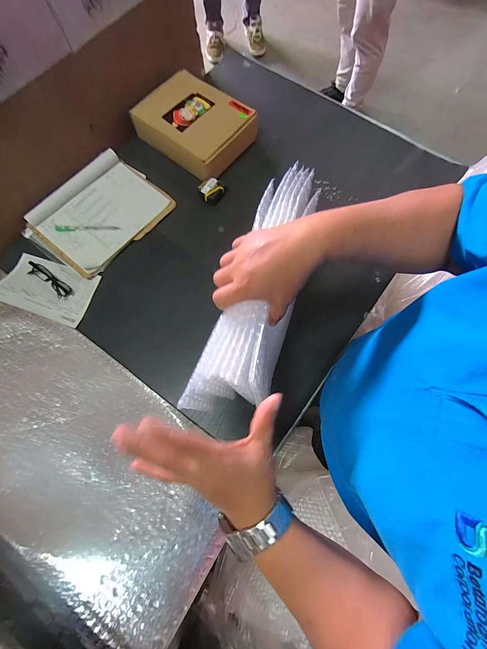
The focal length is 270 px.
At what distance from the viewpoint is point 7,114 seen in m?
0.582

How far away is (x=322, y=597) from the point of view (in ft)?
0.735

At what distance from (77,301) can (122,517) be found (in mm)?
466

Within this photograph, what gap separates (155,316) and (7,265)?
0.384 metres

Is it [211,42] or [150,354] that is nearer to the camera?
[150,354]

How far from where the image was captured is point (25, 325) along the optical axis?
1.950 ft

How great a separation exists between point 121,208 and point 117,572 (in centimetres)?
74.6

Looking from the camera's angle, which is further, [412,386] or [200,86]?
[200,86]

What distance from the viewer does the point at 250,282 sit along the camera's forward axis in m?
0.273

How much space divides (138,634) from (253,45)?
2740 millimetres

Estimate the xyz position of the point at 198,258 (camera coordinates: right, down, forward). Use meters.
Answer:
(-0.116, -0.170, 0.690)

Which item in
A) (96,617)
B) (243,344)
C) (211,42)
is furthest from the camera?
(211,42)

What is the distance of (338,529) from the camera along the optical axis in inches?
27.24

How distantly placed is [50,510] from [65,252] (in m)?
0.541

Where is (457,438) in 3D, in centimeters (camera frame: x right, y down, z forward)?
(13.6, 7.2, 17.1)

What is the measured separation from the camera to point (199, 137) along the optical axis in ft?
2.252

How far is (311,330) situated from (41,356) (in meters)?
0.592

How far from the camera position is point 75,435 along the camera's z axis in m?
0.507

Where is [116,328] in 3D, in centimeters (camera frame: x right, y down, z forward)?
(-30.3, 1.0, 63.9)

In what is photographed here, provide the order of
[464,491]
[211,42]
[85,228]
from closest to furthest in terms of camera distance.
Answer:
[464,491]
[85,228]
[211,42]

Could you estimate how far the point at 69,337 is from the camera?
1.979ft

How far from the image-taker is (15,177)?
0.650 m
